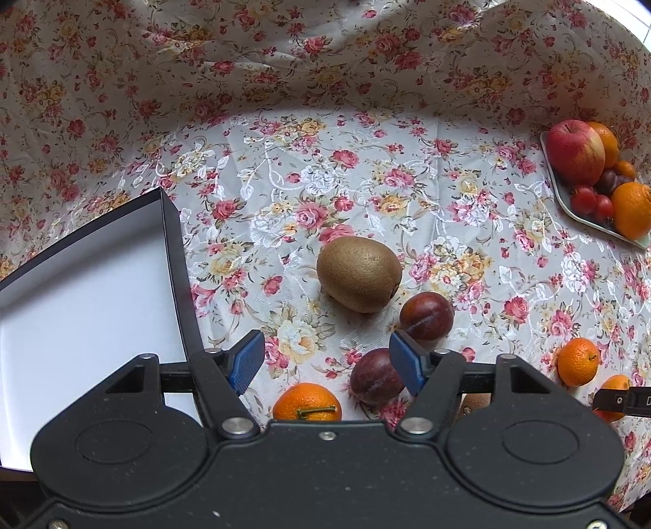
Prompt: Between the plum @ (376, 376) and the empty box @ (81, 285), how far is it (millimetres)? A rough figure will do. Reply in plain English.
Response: About 279 mm.

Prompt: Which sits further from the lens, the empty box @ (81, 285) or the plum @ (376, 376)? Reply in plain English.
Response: My answer is the empty box.

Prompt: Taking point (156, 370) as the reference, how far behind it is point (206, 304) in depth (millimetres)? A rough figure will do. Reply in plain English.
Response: 139 mm, approximately.

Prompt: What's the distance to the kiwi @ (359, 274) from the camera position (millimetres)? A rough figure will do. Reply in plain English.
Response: Approximately 183 mm.

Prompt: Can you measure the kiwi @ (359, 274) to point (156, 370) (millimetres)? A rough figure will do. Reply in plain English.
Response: Looks like 129 mm.

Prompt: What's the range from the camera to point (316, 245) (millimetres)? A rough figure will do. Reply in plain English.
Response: The depth is 236 mm.

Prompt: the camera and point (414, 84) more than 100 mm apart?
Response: yes

